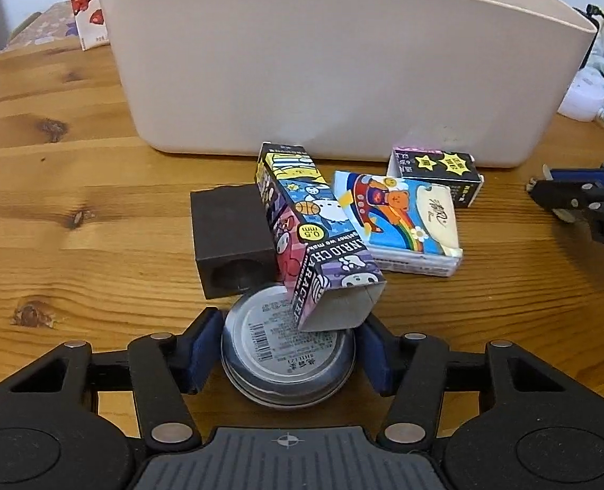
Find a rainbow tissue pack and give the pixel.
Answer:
[401, 221]

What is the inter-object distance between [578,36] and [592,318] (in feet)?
0.511

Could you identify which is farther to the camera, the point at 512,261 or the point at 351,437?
the point at 512,261

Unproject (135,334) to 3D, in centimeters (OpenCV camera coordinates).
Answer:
(-7.3, 4.0, 16.1)

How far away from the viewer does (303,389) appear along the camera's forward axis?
0.124m

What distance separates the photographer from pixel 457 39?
6.19 inches

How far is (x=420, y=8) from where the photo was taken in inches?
5.67

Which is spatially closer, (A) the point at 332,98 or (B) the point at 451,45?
(B) the point at 451,45

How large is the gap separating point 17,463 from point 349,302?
101 mm

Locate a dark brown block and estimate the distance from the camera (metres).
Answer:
(231,237), 0.158 metres

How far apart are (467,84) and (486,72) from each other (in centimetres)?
1.3

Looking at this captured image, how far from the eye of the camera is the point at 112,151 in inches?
9.26

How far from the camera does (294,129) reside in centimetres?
20.7

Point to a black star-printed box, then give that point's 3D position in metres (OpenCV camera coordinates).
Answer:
[438,174], at (0.075, -0.038, 0.205)

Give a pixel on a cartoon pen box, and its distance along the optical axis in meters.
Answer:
(316,237), 0.142 meters

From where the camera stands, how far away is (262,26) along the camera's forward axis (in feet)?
0.506

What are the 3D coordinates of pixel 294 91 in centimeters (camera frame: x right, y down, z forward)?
(-0.4, -7.6, 18.5)

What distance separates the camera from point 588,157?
27.6 centimetres

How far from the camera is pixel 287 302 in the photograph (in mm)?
137

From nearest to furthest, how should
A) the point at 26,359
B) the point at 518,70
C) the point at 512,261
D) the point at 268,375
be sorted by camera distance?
the point at 268,375 → the point at 26,359 → the point at 518,70 → the point at 512,261

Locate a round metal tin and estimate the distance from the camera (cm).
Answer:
(287,363), 12.6 cm

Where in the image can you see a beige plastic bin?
[343, 52]

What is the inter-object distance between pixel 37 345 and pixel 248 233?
11.5cm
